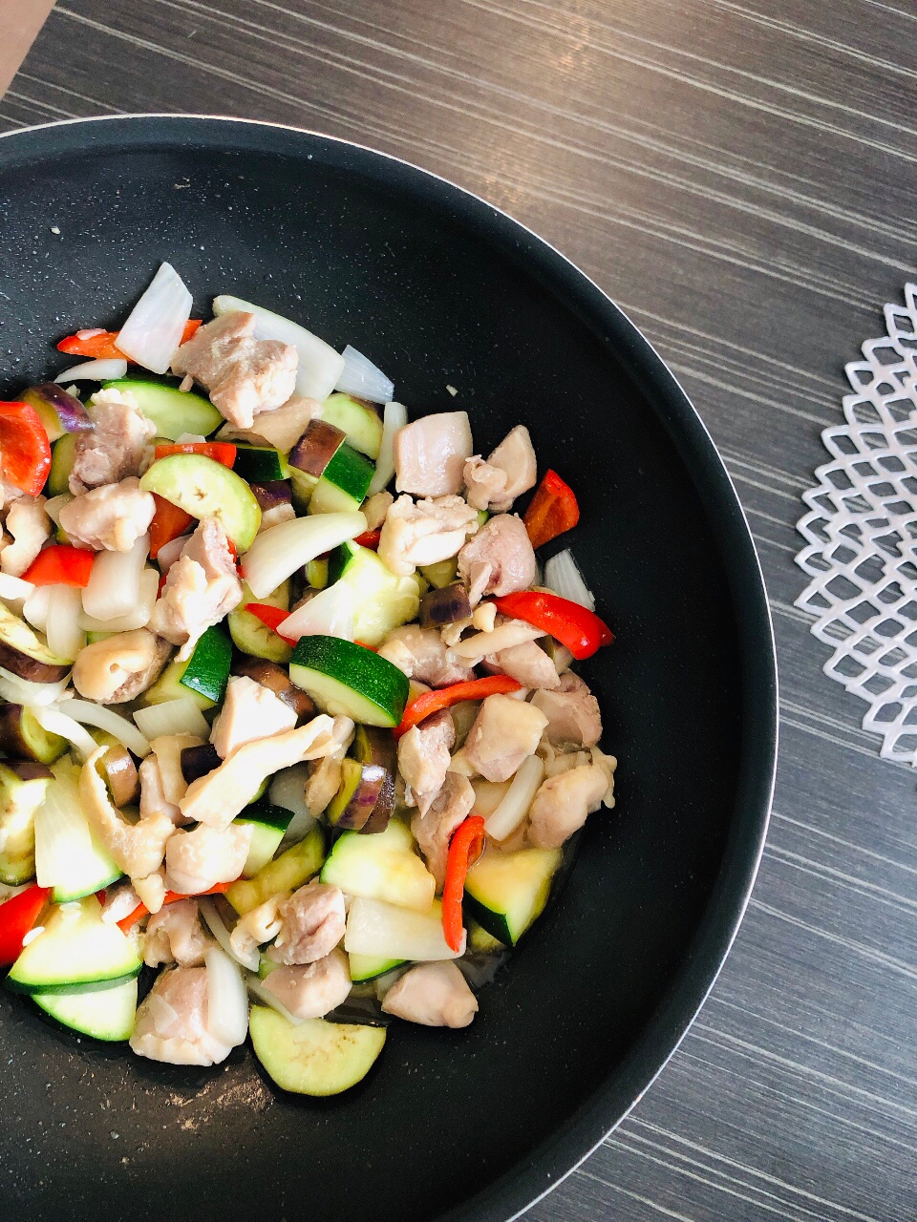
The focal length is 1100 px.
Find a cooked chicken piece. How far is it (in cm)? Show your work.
Pixel: (257, 768)
Opposite edges: (183, 814), (349, 718)
Size in pixels = sqrt((349 - 183)^2 + (814 - 718)^2) = 192 px
True size: about 5.1 cm
Depth = focal length * true size / size in pixels = 1100 * 5.1 / 192 = 29.2 cm
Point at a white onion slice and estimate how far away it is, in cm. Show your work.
Pixel: (302, 340)
Opposite edges: (223, 293), (335, 382)
Size in pixels = sqrt((335 - 223)^2 + (382 - 293)^2) = 143 px
True size: about 4.2 cm
Depth = focal length * true size / size in pixels = 1100 * 4.2 / 143 = 32.3 cm
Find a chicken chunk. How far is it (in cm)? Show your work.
Pixel: (197, 588)
Opposite edges: (179, 657), (222, 527)
Size in pixels = sqrt((222 - 179)^2 + (657 - 527)^2) = 137 px
True size: about 3.7 cm
Depth = focal length * true size / size in pixels = 1100 * 3.7 / 137 = 29.7 cm
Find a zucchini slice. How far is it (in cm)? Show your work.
Pixel: (313, 1051)
Opposite edges: (252, 1042), (374, 1061)
Size in pixels = sqrt((374 - 252)^2 + (1061 - 1042)^2) = 123 px
True size: about 3.4 cm
Depth = focal length * true size / size in pixels = 1100 * 3.4 / 123 = 30.4 cm
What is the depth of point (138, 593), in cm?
30.8
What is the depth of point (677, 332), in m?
0.366
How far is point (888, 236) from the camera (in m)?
0.378
